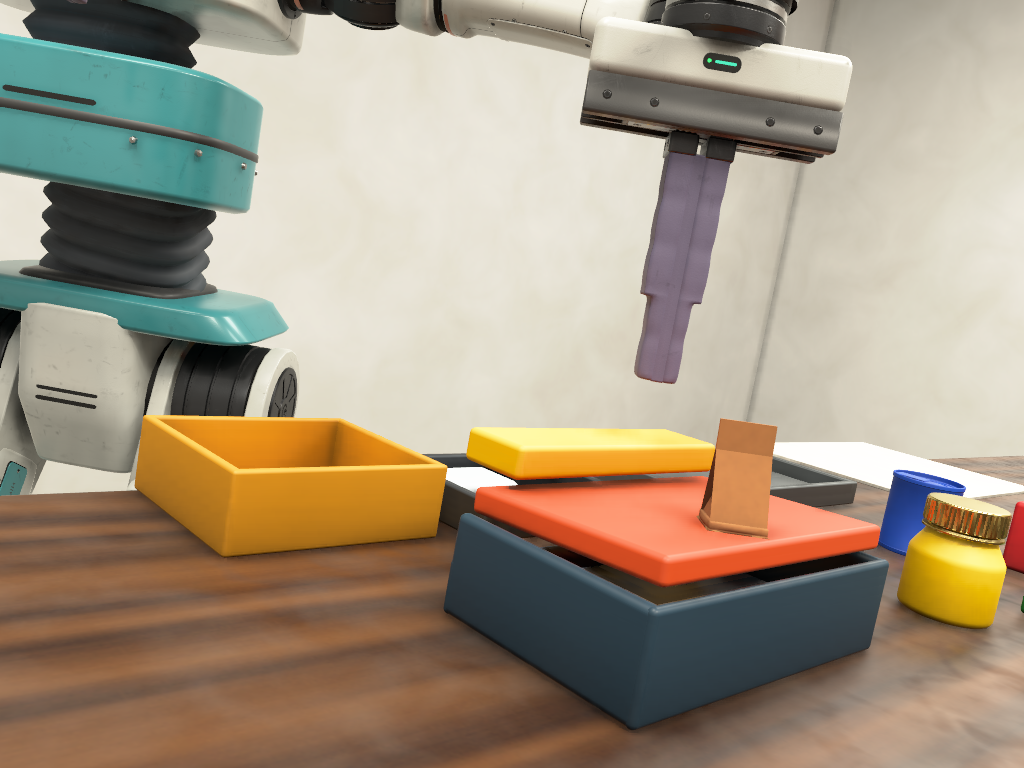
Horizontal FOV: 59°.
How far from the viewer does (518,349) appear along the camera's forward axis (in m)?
3.861

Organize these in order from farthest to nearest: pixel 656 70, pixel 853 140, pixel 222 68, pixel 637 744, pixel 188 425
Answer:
pixel 853 140
pixel 222 68
pixel 188 425
pixel 656 70
pixel 637 744

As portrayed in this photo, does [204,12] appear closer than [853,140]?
Yes

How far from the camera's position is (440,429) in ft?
12.022

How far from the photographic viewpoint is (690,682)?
366 millimetres

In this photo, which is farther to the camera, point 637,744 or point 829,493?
point 829,493

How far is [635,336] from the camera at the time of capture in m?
4.363

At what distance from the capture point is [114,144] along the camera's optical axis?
789mm

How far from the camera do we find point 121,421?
922 millimetres

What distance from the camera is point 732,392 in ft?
16.491

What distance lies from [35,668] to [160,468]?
199mm

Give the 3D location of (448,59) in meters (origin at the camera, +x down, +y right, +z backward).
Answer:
(-1.186, -0.232, -3.316)

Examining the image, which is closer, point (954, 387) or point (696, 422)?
point (954, 387)

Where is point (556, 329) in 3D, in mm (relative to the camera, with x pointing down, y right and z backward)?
(-240, 196, -3990)

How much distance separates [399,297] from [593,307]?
3.526 feet

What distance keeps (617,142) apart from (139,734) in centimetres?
393.6

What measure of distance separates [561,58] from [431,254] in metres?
0.997

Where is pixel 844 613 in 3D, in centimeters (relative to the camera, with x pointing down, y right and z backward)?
(11.4, 16.5, -45.0)

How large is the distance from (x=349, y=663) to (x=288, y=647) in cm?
2.6

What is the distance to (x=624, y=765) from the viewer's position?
322 mm

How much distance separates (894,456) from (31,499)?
1.088 metres

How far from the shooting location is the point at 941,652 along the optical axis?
0.499m

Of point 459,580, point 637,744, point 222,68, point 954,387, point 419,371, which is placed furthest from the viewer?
point 954,387
